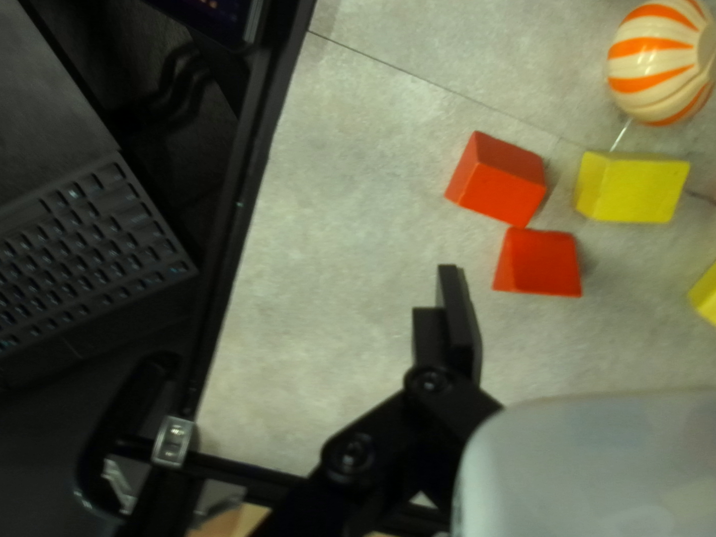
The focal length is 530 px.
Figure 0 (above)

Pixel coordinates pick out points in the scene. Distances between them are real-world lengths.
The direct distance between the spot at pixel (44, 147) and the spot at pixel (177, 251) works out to 140 mm.
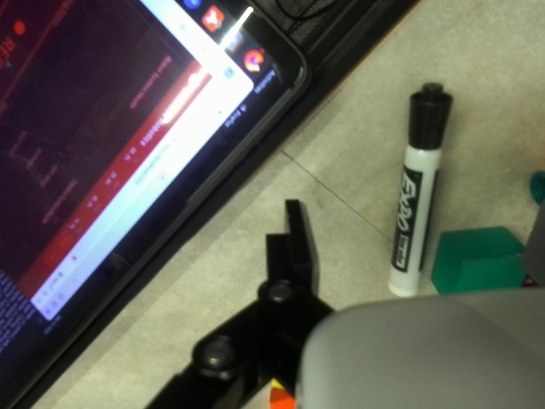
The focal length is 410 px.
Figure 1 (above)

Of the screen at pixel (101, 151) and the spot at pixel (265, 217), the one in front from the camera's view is the screen at pixel (101, 151).
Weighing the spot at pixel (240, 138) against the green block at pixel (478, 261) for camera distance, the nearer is the spot at pixel (240, 138).
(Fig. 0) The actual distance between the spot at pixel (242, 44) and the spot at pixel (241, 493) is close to 306 mm.
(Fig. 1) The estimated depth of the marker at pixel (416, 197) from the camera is 204 mm.
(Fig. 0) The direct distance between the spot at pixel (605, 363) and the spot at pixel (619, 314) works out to 41 mm.
